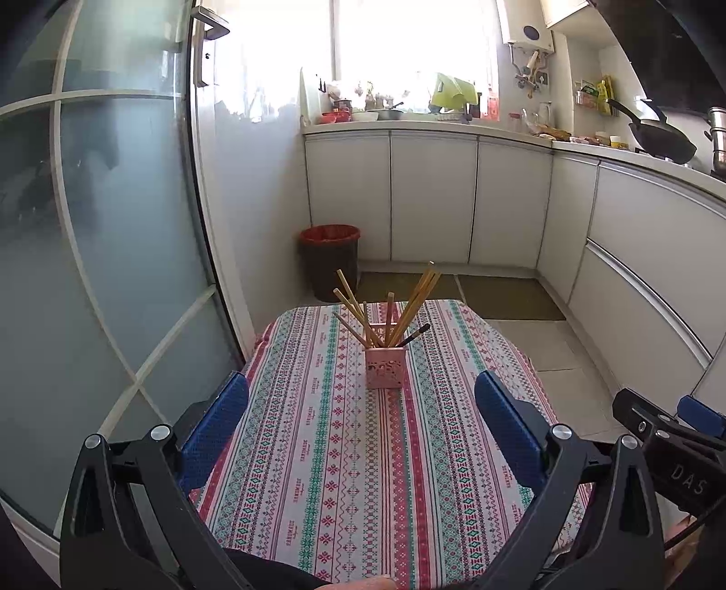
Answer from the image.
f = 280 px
the spot at pixel column 264, row 276 z-depth (cm) = 91.2
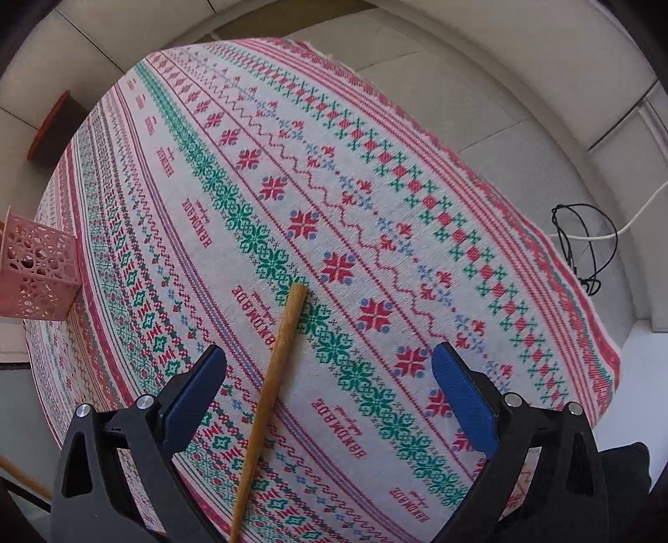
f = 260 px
the spot at pixel column 507, row 161 z-depth (cm) = 36.7
